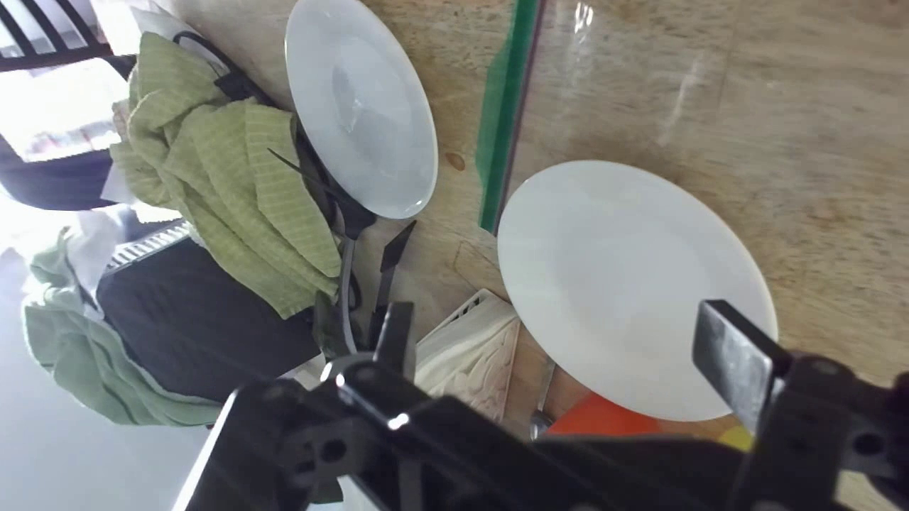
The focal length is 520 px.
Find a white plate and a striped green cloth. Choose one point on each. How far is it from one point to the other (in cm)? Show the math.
White plate: at (620, 250), depth ~ 29.7 cm
Striped green cloth: at (197, 162), depth ~ 52.3 cm
Gap in the image plane ~ 36.6 cm
Depth gap = 52.3 - 29.7 = 22.6 cm
Straight-line distance = sqrt(gap in the image plane**2 + depth gap**2) = sqrt(36.6**2 + 22.6**2) = 43.0 cm
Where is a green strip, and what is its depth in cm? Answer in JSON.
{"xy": [506, 72], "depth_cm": 29.6}
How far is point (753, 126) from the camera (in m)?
0.220
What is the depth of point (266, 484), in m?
0.084
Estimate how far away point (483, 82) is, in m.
0.313
